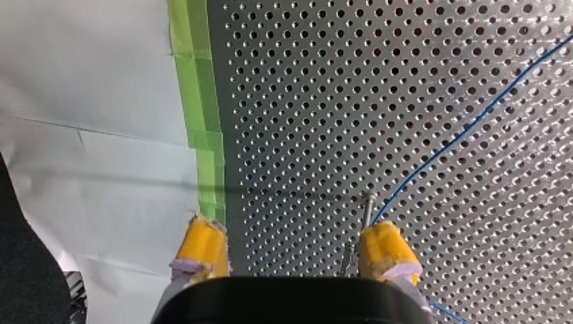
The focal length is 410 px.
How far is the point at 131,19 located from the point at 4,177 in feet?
1.249

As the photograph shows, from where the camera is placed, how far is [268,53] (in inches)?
18.63

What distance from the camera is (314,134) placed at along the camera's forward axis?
498 mm

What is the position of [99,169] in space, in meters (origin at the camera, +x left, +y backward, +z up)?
(0.286, -0.618, 0.006)

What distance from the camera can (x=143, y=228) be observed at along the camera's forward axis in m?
0.645

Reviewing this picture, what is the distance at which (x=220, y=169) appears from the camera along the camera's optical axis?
55.4 cm

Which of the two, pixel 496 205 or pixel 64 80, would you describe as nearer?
pixel 496 205

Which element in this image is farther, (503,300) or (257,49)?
(503,300)

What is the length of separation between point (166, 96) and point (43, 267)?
425 millimetres

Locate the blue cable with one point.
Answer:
[473, 123]

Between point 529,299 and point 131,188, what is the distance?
0.564 m

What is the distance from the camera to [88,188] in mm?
642

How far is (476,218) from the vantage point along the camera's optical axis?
0.488 metres

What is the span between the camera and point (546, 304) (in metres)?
0.509

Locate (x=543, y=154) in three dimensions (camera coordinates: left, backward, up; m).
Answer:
(-0.275, -0.440, 0.020)

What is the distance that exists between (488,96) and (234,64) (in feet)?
0.939

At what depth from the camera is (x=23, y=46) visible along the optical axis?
1.852 feet

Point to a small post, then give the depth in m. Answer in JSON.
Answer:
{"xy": [368, 211], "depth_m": 0.489}

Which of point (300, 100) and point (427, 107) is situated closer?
point (427, 107)
